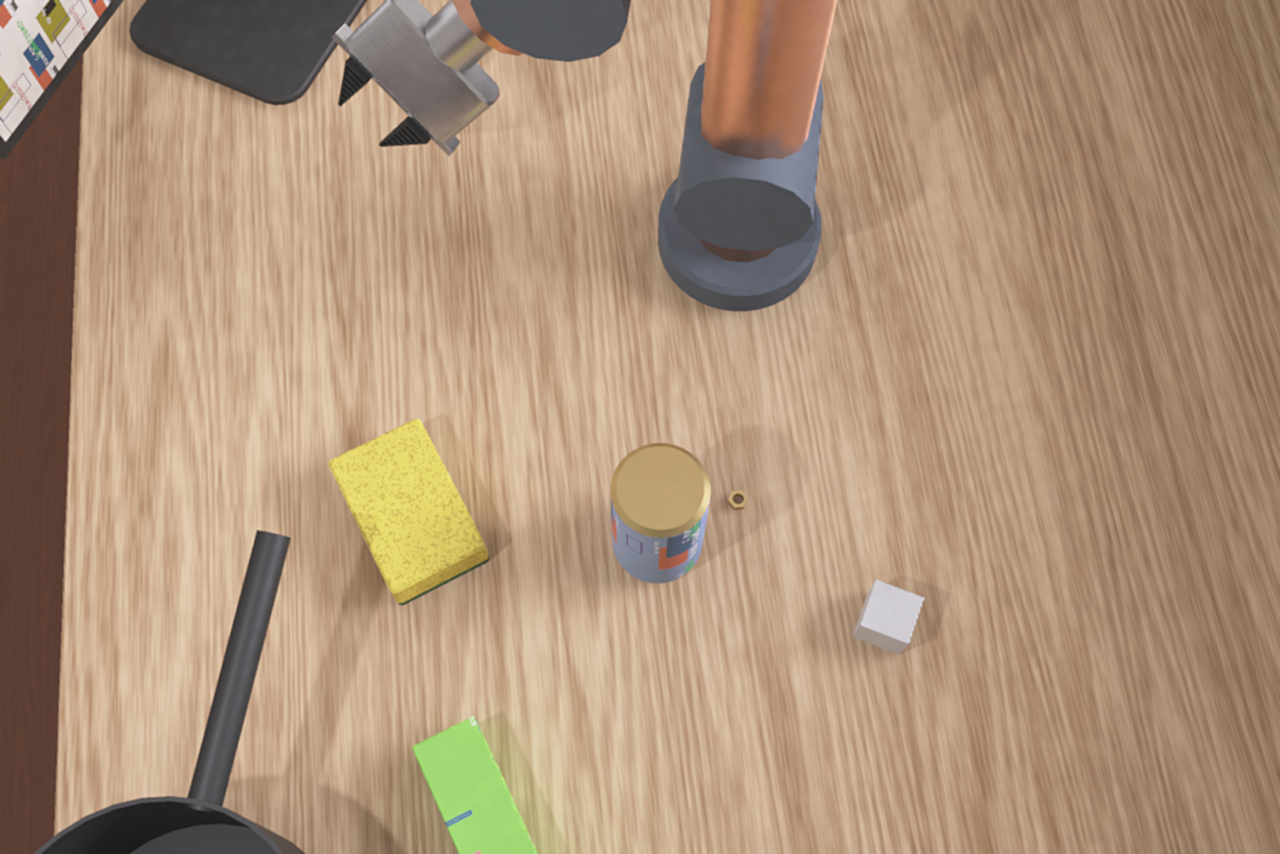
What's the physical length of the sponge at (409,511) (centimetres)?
around 12 centimetres
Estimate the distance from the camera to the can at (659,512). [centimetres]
around 88 centimetres
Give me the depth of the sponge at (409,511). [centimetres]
around 97 centimetres
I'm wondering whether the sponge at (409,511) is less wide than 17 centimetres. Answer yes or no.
yes
